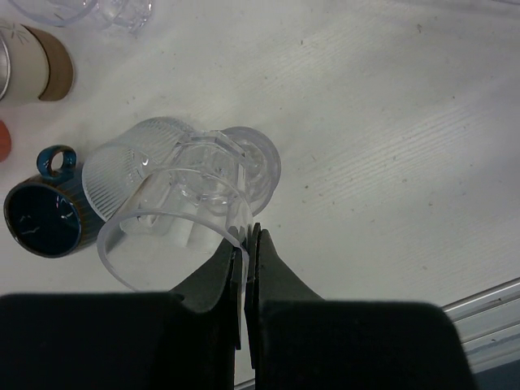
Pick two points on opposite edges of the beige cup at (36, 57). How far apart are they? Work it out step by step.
Actual size ≈ 6.2 cm
Endpoints: (36, 28), (36, 101)
Size in the image = 101 - 28 = 73 px
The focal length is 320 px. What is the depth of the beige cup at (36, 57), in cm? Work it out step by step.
Distance = focal length * actual size / size in the image = 320 * 6.2 / 73 = 27.2 cm
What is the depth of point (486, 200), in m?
0.308
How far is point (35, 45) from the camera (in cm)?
26.0
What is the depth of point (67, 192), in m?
0.283
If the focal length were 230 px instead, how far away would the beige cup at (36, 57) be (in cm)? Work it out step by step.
Distance = focal length * actual size / size in the image = 230 * 6.2 / 73 = 19.5 cm
